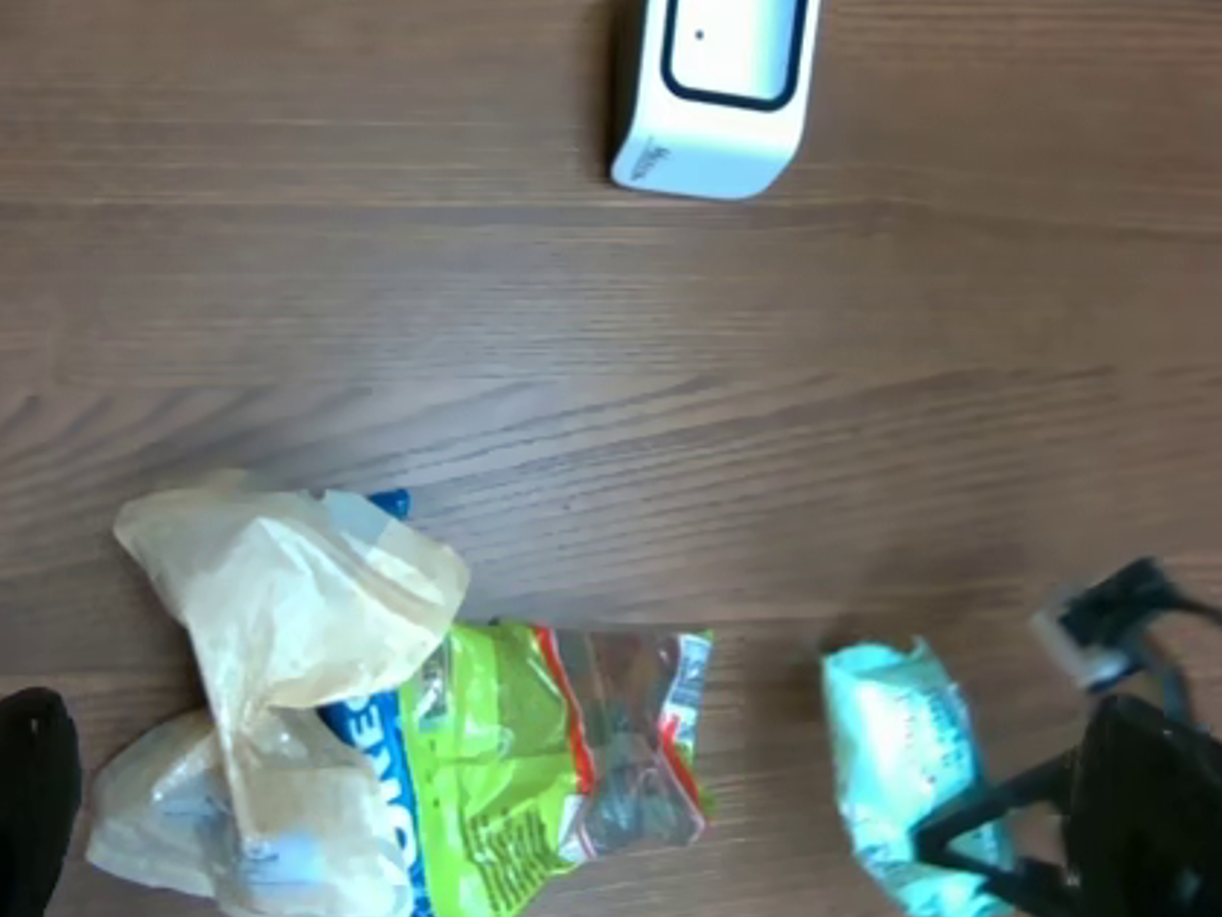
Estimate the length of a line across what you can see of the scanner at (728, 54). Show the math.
Actual span ≈ 9.2 cm
Endpoints: (634, 38), (809, 69)
Apparent span = √((809 − 634)² + (69 − 38)²) = 178 px
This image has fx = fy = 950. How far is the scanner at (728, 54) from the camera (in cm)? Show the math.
Depth = focal length × actual span / apparent span = 950 × 9.2 / 178 = 49.1 cm
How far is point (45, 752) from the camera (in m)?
0.09
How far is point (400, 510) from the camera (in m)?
0.43
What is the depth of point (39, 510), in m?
0.42
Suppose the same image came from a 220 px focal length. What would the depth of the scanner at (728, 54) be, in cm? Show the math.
Depth = focal length × actual span / apparent span = 220 × 9.2 / 178 = 11.4 cm
